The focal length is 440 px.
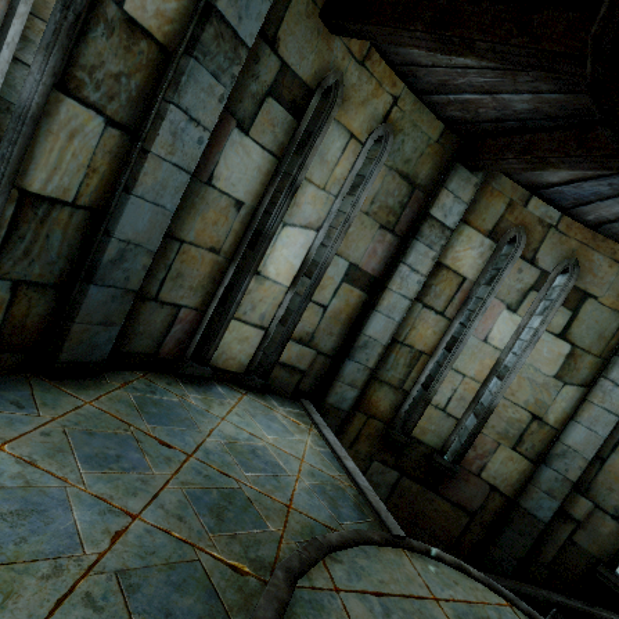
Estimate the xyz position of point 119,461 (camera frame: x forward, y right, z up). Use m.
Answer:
(3.22, -1.35, -1.11)

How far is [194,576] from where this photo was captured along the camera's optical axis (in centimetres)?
253

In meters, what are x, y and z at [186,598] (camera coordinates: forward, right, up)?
(2.36, -0.67, -1.59)

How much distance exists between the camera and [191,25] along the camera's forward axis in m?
3.45

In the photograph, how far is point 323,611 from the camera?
2.70 metres

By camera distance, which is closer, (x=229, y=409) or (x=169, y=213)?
(x=169, y=213)

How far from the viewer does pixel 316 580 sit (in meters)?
2.94

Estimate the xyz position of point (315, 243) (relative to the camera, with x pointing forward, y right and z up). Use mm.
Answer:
(5494, 89, 784)

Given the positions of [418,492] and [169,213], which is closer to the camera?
[169,213]

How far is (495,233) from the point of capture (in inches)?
247

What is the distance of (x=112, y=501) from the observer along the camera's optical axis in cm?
281

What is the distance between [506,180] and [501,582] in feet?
19.0

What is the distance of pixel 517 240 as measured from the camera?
20.6 ft

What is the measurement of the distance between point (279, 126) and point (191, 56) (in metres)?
1.28

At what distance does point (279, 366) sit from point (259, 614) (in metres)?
3.66

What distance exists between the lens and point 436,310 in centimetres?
640

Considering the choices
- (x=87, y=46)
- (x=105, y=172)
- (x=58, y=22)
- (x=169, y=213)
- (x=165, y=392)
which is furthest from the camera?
(x=165, y=392)

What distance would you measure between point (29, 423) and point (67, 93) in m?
2.17

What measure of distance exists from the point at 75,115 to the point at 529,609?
5465mm

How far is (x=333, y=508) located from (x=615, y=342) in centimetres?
484

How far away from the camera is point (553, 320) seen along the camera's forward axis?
6287 mm

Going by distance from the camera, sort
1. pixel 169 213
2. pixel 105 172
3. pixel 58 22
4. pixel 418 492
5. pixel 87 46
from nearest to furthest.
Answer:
pixel 58 22 → pixel 87 46 → pixel 105 172 → pixel 169 213 → pixel 418 492
